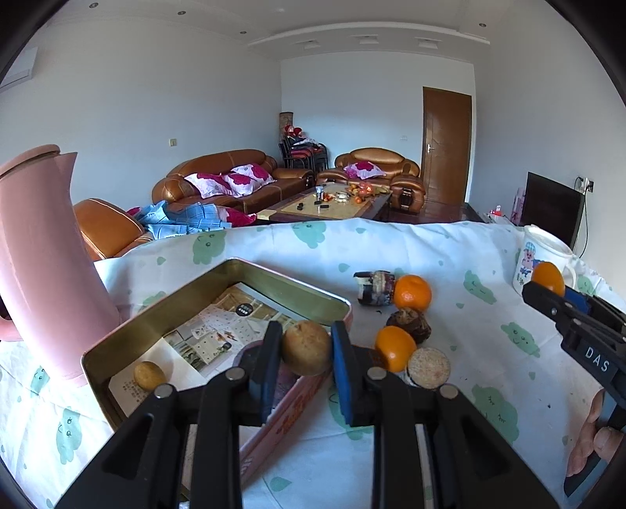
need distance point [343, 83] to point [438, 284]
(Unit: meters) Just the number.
4.410
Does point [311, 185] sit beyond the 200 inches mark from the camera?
No
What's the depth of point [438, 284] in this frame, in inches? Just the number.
11.6
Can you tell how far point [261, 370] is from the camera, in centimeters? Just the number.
7.8
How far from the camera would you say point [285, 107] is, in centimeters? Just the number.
379.7
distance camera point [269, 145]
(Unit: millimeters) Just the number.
3734
